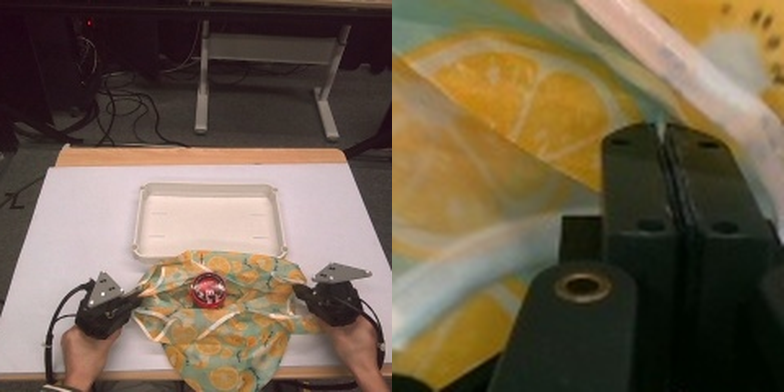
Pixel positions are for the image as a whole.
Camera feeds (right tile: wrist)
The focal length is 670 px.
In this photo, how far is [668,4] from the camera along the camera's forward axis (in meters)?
0.09

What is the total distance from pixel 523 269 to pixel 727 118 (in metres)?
0.04

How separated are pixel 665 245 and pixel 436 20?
67 mm

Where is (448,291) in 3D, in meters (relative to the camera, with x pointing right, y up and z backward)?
(-0.019, -0.013, -0.095)

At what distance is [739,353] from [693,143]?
0.097 feet

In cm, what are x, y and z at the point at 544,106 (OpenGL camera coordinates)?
(-0.6, 1.3, -9.8)

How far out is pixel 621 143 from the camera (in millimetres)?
94

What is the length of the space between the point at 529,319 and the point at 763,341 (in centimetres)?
2.4

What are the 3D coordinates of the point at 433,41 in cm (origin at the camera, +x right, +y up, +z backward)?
(-2.7, 2.7, -11.8)

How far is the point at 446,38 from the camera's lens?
0.385ft

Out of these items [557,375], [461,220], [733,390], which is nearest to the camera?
[557,375]

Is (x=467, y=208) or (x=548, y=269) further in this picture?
(x=467, y=208)

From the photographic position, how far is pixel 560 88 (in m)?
0.10

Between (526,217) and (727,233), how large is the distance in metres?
0.04

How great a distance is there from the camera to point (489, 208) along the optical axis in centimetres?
10.5

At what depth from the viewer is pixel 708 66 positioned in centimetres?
9.0

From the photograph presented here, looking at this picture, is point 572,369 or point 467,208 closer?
point 572,369

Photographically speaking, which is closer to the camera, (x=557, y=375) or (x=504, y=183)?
(x=557, y=375)

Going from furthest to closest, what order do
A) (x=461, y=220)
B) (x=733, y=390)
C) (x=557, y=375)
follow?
1. (x=461, y=220)
2. (x=733, y=390)
3. (x=557, y=375)

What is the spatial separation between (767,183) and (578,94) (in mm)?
30

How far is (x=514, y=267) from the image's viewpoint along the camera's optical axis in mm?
98

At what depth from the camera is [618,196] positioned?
8.2 cm

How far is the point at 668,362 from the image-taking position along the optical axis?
80 mm
